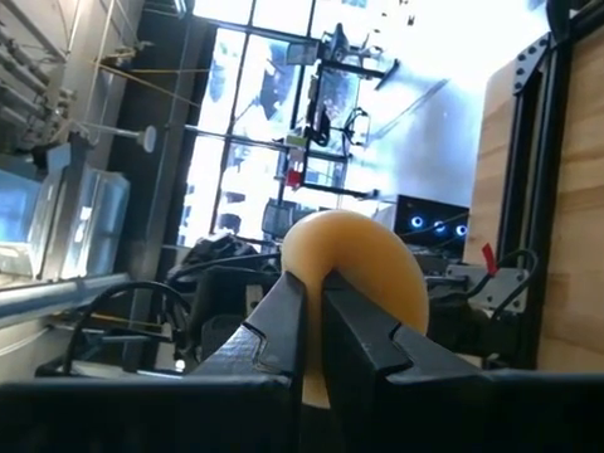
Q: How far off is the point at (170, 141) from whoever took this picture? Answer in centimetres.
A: 448 cm.
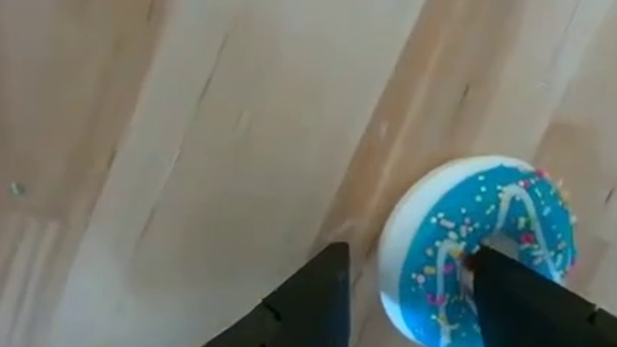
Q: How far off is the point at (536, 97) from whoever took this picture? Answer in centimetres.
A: 13 cm.
